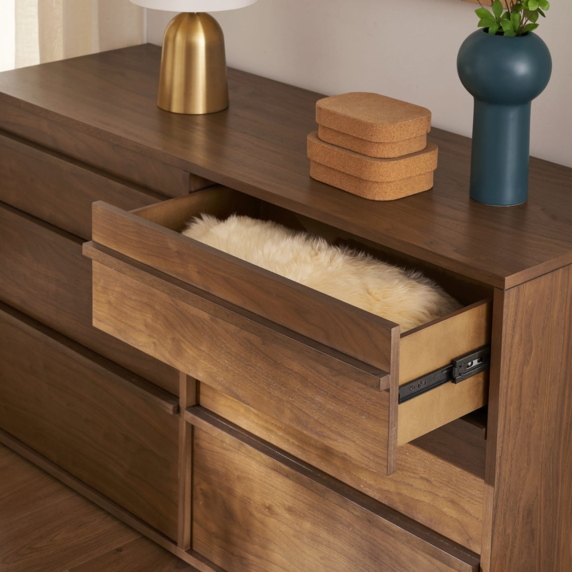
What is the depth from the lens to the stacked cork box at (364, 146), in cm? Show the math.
Edges: (306, 147), (437, 147)
Physical size across the line of sight ≈ 23.3 cm
Size in pixels = 437 − 306 = 131 px
Focal length ≈ 1920 px
Depth = focal length × physical size / size in pixels = 1920 × 23.3 / 131 = 341.5 cm
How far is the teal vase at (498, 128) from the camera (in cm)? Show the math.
Edges: (503, 35), (503, 206)
Physical size across the line of sight ≈ 29.3 cm
Size in pixels = 206 − 35 = 171 px
Depth = focal length × physical size / size in pixels = 1920 × 29.3 / 171 = 329.0 cm
